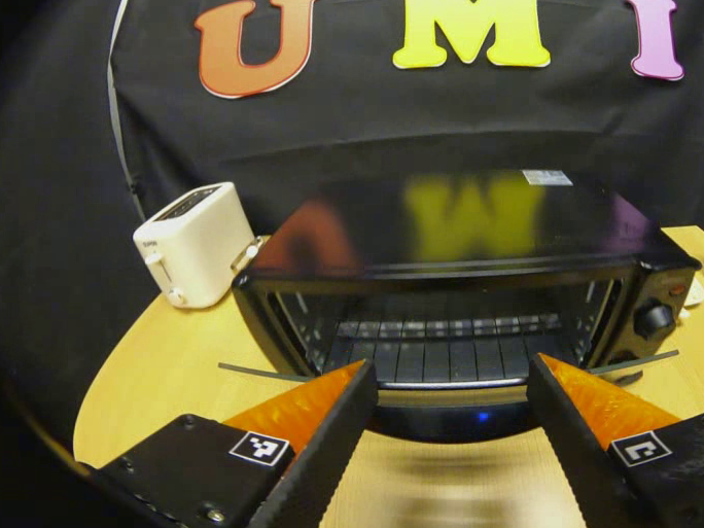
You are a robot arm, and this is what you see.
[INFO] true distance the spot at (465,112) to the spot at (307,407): 60 cm.
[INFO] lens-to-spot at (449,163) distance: 59 cm.
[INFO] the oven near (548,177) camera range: 25 cm.
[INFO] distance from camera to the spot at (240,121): 60 cm.
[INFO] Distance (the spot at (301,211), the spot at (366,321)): 14 cm.
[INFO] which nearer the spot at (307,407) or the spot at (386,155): The spot at (307,407).
